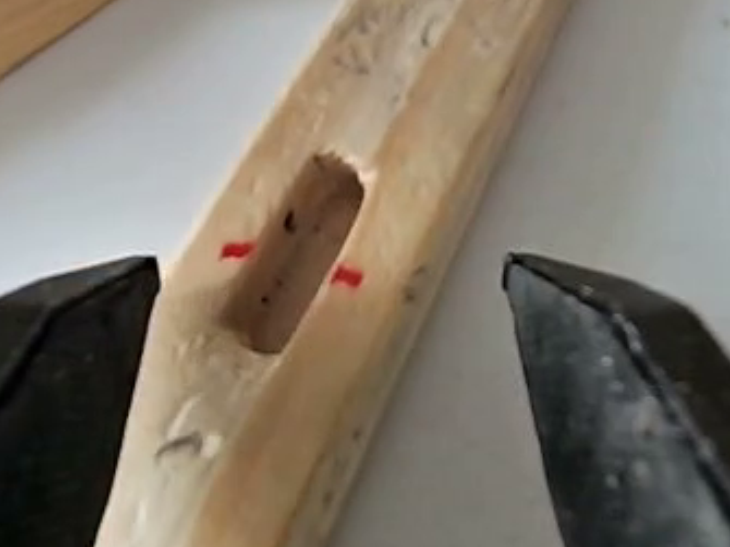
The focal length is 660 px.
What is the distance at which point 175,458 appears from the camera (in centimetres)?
9.6

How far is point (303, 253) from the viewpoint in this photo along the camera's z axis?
0.383ft

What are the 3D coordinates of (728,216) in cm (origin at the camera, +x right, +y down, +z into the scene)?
(6.8, -1.1, 12.7)

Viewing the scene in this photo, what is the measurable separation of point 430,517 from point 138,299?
0.06 m

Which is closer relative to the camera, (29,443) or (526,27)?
(29,443)

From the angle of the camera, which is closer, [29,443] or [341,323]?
[29,443]

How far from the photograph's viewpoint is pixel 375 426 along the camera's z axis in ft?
0.37

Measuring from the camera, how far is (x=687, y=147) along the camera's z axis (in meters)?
0.14

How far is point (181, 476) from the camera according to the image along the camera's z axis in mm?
95

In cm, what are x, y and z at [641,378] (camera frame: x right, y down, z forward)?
(2.6, 1.0, 6.5)

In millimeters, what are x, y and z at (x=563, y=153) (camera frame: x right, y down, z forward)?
(40, -25, 136)

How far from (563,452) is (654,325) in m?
0.02

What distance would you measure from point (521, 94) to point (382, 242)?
4.9 centimetres

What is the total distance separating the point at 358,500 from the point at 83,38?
0.421 feet

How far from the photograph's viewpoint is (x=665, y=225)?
0.13m

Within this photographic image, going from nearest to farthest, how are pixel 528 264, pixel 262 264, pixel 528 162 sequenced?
pixel 528 264 → pixel 262 264 → pixel 528 162

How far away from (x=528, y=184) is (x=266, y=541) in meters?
0.08

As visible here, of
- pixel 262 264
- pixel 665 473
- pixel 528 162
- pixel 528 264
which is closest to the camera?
pixel 665 473

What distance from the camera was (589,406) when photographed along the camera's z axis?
0.244 ft

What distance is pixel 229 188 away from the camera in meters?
0.12

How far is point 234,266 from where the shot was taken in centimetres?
10.9

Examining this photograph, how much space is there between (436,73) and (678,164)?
52 mm
